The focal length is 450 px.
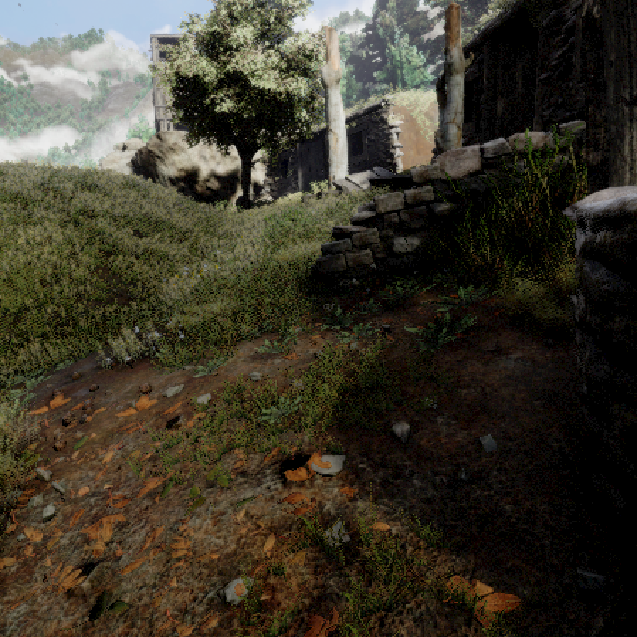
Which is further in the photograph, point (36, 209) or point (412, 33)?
point (412, 33)

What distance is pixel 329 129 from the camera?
13159 millimetres

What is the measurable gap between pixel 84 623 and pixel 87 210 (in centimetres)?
659

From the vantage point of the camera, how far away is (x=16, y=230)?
16.7 ft

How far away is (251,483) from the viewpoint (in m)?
1.77

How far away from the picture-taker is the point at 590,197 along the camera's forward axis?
135 centimetres

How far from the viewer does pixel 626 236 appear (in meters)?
1.03

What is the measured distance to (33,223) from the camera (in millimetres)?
5411

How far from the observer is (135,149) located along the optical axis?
25.4m

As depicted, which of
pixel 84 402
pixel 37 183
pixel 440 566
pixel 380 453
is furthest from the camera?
pixel 37 183

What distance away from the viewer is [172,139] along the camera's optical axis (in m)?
22.0

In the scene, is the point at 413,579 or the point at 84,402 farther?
the point at 84,402

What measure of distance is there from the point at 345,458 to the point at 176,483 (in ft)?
2.29

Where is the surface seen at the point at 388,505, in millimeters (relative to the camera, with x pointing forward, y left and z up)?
(1537, -212, -587)

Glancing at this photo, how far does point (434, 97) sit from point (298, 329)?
1733 centimetres

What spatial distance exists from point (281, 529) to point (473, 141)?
10489mm

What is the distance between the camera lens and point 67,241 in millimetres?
5410

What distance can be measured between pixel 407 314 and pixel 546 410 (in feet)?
3.97

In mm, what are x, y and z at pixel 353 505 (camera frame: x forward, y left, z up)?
(1566, -107, -603)

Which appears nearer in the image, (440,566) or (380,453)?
(440,566)

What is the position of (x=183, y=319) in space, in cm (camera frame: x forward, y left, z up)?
(361, 110, 0)

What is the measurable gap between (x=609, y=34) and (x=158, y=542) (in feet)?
7.97

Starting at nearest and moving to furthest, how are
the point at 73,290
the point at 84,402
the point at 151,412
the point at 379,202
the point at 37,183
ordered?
the point at 151,412, the point at 84,402, the point at 379,202, the point at 73,290, the point at 37,183
